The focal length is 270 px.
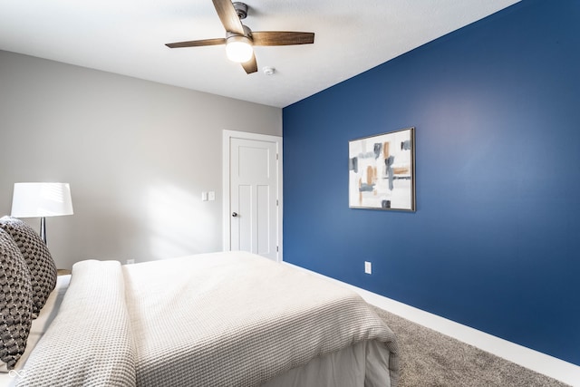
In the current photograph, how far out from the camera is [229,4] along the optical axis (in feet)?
4.80

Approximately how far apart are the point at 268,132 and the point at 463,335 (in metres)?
3.27

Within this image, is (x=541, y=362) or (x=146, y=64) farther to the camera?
(x=146, y=64)

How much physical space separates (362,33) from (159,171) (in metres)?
2.56

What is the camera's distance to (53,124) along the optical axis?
268 centimetres

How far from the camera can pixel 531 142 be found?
1.83 m

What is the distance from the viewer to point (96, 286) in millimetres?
1309

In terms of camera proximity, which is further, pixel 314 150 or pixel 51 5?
pixel 314 150

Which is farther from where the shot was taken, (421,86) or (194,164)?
(194,164)

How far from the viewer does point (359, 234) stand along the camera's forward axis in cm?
303

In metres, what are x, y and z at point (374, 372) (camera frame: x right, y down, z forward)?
(0.44, 0.93, 1.43)

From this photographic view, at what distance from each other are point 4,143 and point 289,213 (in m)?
3.13

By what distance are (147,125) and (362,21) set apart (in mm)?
2487

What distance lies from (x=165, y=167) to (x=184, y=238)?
0.90 meters

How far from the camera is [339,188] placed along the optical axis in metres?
3.28

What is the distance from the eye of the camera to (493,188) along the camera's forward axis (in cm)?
201

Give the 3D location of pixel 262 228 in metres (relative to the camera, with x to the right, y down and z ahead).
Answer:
(-0.41, 0.52, 4.04)

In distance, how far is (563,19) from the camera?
67.4 inches

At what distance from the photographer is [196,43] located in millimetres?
1892

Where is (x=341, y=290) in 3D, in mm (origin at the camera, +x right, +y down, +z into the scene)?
(277, 524, 1482)

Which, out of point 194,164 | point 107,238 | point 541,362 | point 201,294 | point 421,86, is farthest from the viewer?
point 194,164

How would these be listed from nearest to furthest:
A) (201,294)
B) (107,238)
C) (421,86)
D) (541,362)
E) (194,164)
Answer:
(201,294), (541,362), (421,86), (107,238), (194,164)

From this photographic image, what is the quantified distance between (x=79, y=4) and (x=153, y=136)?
1.45 meters
